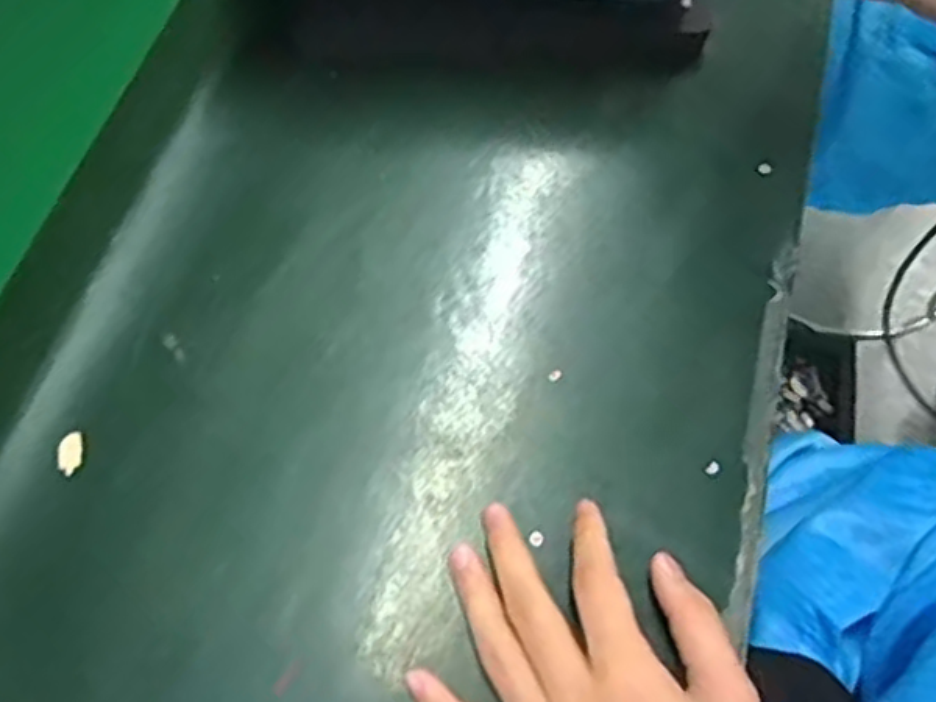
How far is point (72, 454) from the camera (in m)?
0.434
